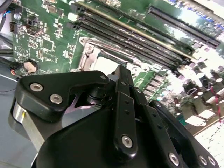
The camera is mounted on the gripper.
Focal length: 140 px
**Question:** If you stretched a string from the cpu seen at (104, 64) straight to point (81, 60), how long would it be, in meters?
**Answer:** 0.034 meters

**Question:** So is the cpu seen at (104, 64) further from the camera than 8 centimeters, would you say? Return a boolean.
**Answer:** true

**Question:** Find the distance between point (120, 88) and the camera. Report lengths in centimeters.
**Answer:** 11.3 centimeters

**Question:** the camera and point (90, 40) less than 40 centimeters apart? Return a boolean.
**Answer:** true

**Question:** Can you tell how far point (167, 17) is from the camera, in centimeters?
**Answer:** 14.6 centimeters

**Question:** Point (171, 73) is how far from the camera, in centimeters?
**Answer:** 19.6 centimeters

